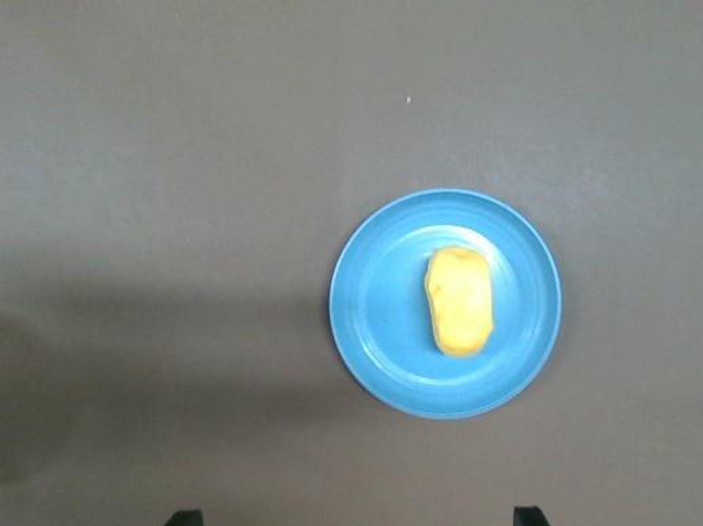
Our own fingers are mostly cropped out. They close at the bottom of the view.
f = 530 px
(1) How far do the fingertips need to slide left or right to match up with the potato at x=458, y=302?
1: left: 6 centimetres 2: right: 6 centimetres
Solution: 2
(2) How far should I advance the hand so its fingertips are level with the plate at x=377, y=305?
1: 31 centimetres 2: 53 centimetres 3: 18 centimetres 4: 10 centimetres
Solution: 1
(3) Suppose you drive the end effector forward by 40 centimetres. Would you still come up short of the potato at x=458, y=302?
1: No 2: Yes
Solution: 1
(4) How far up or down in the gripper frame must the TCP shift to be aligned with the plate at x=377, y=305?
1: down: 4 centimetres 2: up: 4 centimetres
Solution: 2
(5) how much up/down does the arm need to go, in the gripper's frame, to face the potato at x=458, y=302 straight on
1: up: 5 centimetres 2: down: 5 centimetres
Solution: 1
